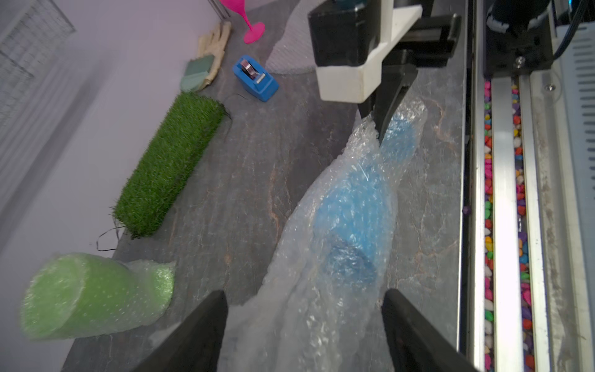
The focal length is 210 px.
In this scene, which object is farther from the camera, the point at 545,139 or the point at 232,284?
the point at 232,284

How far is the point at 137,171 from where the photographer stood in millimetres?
514

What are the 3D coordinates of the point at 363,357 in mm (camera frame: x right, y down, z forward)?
(76, 196, 251)

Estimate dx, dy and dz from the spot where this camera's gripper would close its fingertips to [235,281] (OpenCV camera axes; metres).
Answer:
(-0.111, 0.106, 0.260)

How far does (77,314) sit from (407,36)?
436 mm

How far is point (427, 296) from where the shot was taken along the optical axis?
246 mm

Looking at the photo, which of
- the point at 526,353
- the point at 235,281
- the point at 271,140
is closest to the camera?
the point at 526,353

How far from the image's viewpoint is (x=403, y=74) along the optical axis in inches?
6.06

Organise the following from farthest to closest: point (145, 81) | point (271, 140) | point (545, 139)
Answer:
1. point (145, 81)
2. point (271, 140)
3. point (545, 139)

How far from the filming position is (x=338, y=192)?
137 mm

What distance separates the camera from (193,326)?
0.071m

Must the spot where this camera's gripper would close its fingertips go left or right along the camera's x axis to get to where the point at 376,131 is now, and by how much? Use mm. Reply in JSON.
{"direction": "right", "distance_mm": 64}

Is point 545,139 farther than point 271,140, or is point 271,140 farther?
point 271,140

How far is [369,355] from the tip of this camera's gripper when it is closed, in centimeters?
22.5

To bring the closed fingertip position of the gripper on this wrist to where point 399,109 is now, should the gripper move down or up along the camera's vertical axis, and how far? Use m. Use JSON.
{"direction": "up", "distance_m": 0.115}

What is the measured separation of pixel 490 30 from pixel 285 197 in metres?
0.396

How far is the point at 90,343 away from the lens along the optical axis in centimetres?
44.4

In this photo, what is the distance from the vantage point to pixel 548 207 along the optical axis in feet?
0.757

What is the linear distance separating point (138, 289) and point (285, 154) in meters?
0.321

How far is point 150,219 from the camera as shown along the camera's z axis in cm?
45.6

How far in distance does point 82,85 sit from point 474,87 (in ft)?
2.583

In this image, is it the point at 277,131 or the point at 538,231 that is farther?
the point at 277,131

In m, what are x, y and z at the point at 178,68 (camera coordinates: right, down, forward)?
(-0.387, -0.340, 0.661)

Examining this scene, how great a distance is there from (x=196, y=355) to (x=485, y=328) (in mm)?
292

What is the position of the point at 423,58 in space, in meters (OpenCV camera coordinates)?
(0.091, -0.087, 0.154)

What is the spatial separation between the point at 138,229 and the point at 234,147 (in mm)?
261

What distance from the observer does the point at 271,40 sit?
0.561 m
